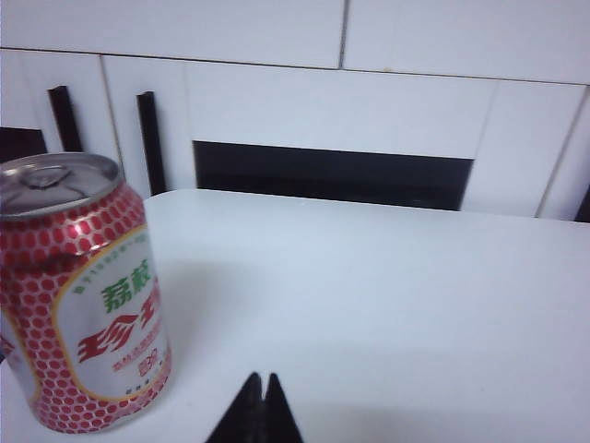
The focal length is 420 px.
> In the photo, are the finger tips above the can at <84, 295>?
no
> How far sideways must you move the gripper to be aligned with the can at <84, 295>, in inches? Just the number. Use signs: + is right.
-3
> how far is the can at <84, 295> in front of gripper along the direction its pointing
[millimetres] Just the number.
50
